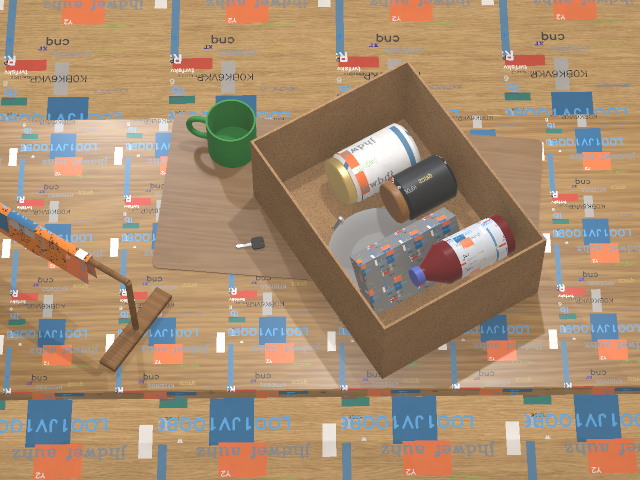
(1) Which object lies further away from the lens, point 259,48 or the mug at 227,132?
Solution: point 259,48
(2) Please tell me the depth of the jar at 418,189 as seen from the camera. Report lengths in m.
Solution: 3.49
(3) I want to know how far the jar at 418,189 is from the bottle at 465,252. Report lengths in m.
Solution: 0.16
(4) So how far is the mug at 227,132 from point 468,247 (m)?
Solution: 0.51
